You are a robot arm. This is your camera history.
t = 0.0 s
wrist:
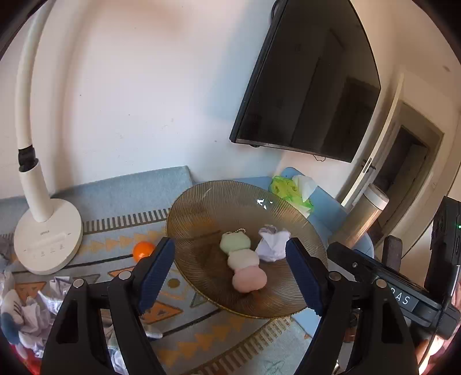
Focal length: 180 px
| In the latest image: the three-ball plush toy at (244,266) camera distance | 25.6 centimeters |
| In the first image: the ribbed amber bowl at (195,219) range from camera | 30.0 centimeters |
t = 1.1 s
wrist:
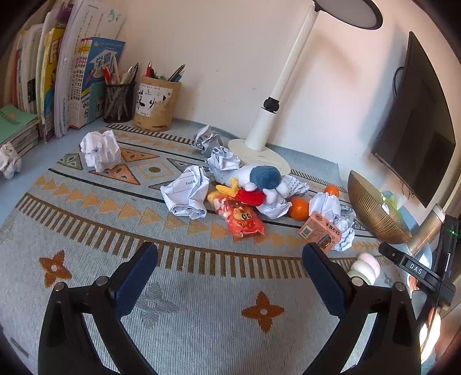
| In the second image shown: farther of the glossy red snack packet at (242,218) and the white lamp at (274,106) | the white lamp |
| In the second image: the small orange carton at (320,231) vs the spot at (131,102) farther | the spot at (131,102) |
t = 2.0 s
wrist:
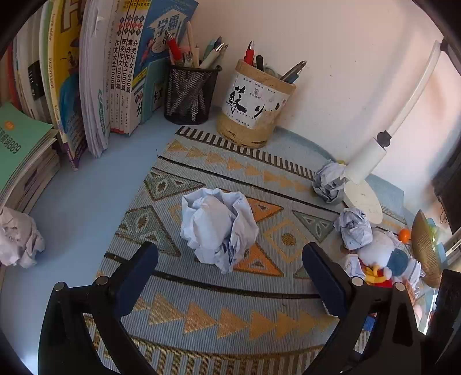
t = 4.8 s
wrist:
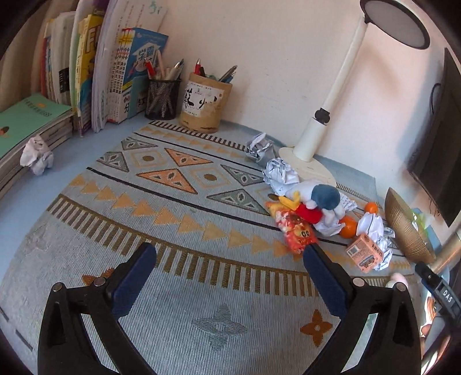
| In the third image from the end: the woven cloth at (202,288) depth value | 14.1 centimeters |
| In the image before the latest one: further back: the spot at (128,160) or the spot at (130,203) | the spot at (128,160) |
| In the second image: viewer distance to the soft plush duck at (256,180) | 21.1 centimeters |
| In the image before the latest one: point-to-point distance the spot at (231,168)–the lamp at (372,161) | 28.0 centimeters |
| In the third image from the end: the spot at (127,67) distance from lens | 32.2 centimeters |
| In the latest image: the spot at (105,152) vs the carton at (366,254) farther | the spot at (105,152) |
